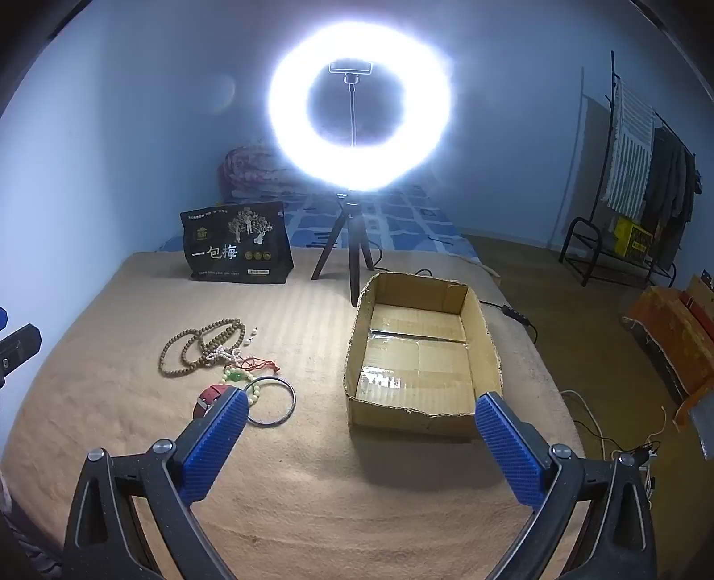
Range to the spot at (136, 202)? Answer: Somewhere near 0.577 m.
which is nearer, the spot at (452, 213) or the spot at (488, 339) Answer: It looks like the spot at (488, 339) is nearer.
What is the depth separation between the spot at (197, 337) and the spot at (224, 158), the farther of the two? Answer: Close to 0.655 m.
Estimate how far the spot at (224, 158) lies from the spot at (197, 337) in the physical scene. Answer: Close to 1.077 m.
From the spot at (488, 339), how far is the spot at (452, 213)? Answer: I'd say 1.612 m.
